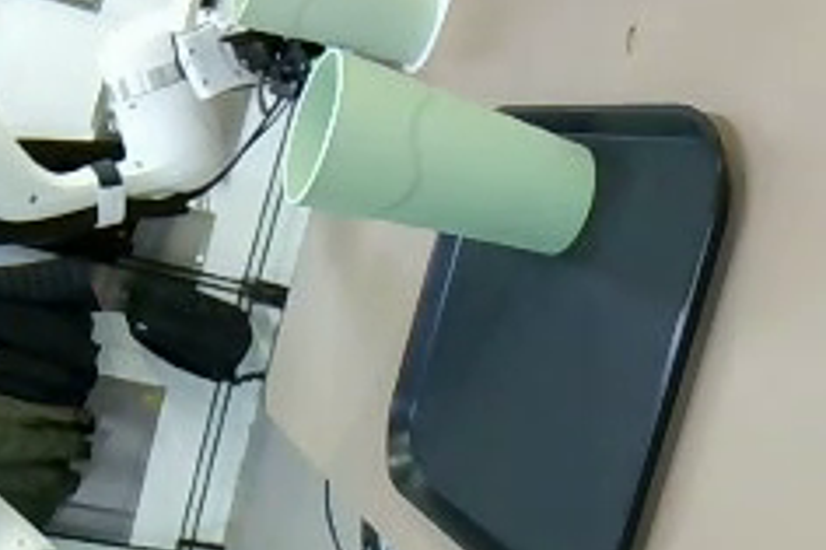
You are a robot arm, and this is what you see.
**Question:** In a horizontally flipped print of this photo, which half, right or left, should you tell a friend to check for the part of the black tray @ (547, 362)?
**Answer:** left

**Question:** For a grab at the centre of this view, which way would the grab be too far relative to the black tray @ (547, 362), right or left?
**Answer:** left

